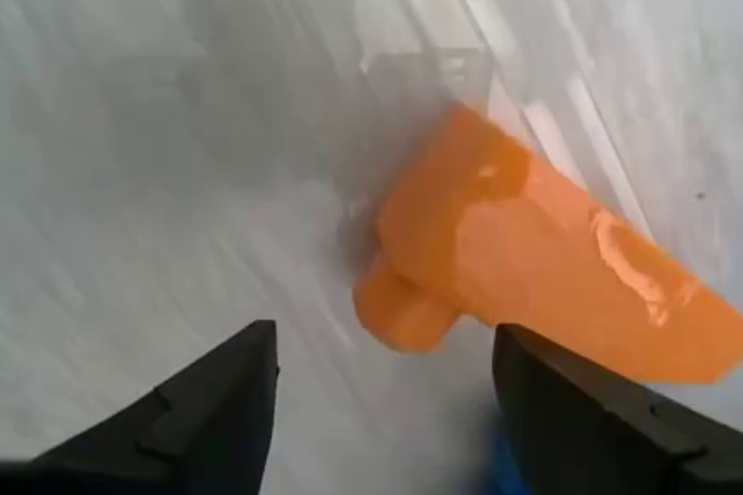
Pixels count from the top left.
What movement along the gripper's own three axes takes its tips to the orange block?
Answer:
Right 2.8 centimetres; up 1.1 centimetres; forward 2.3 centimetres.
